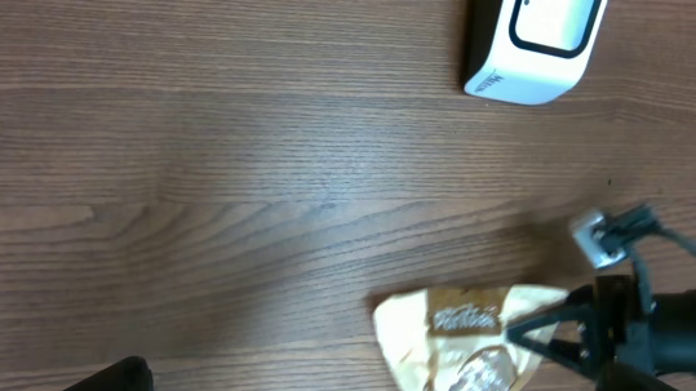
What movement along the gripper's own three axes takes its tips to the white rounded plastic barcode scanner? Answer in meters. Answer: Move the gripper 0.128 m to the right, 0.060 m up and 0.289 m forward.
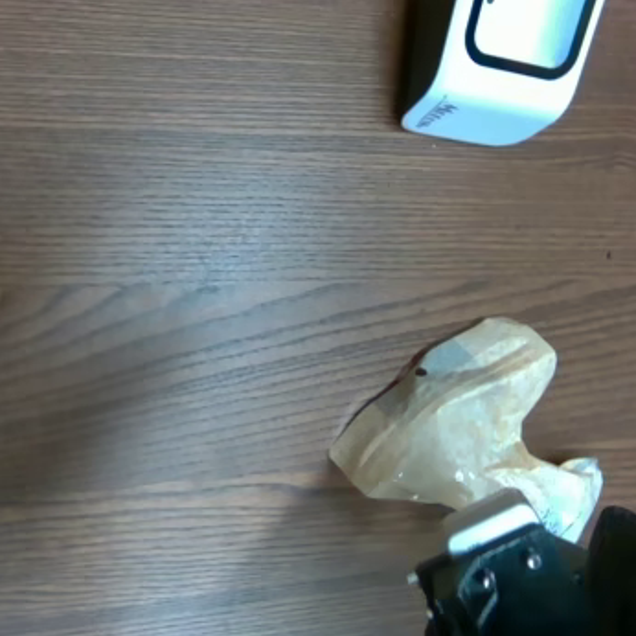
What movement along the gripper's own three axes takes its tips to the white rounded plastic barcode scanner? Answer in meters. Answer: Move the gripper 0.130 m to the right, 0.069 m up and 0.290 m forward.
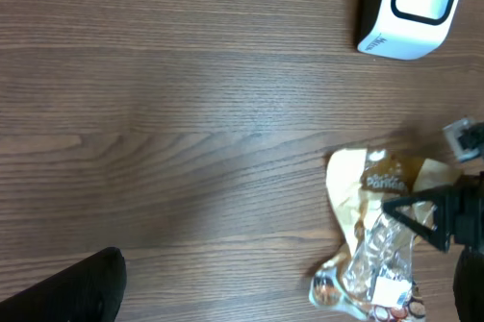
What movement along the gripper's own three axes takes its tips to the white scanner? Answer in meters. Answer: Move the gripper 0.126 m to the right, 0.069 m up and 0.289 m forward.
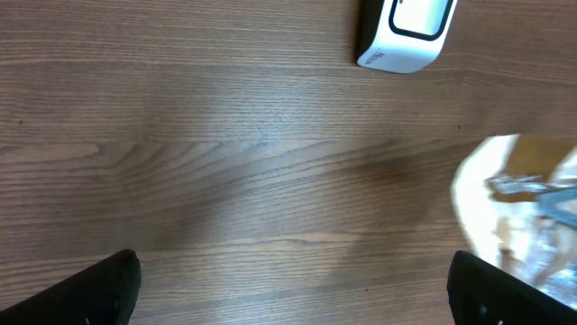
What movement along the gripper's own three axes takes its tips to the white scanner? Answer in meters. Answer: Move the gripper 0.126 m to the right, 0.069 m up and 0.289 m forward.
